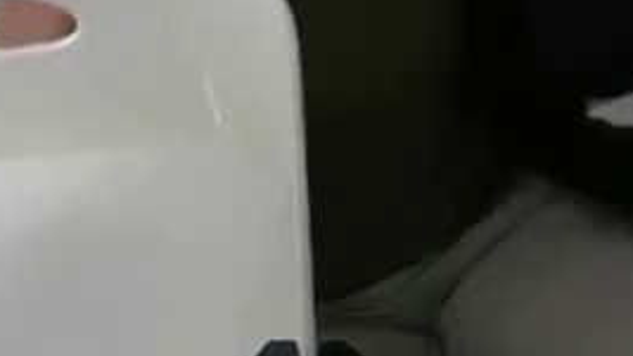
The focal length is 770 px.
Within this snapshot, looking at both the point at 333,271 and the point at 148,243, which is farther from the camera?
the point at 333,271

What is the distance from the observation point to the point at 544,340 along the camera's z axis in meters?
0.63

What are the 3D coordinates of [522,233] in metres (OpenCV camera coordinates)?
(0.176, 0.050, 0.684)

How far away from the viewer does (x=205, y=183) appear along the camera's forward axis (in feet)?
0.62

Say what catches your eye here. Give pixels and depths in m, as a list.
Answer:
- seated person [518,257]: 0.676 m

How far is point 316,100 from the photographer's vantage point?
0.58 metres

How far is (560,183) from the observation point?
70.2cm

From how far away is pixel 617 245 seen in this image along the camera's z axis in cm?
64.8

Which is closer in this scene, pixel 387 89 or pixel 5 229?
pixel 5 229

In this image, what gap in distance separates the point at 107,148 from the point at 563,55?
0.44 m

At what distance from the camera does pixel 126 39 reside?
0.16 meters

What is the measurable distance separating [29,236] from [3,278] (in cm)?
1.3

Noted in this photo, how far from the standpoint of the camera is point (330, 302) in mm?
732

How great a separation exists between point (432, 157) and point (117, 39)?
19.99 inches

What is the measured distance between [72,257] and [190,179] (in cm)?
3.5

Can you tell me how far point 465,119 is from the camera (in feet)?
2.13

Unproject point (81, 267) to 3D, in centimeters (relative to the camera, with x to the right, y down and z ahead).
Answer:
(-5.8, 2.2, 18.5)

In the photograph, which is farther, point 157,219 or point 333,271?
point 333,271
